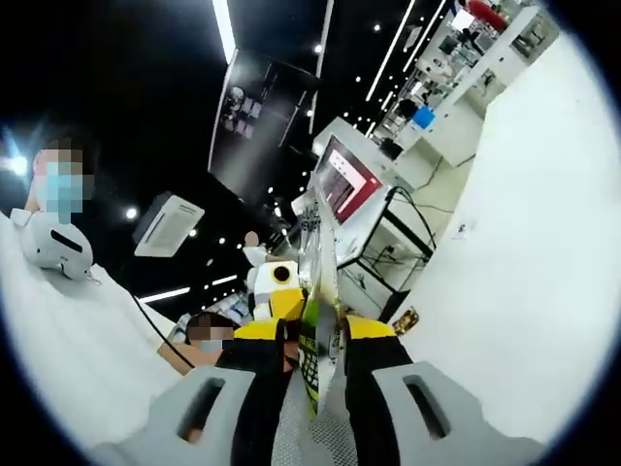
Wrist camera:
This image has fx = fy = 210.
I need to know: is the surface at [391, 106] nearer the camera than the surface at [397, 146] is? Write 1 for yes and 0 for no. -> 0
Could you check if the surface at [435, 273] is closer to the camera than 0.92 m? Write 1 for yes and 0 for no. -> 1
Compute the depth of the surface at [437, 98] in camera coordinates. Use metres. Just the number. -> 3.48
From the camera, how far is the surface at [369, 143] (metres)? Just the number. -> 4.59
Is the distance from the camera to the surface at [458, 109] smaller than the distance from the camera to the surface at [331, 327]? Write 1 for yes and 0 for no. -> 0
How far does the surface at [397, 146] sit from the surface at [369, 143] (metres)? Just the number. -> 1.50
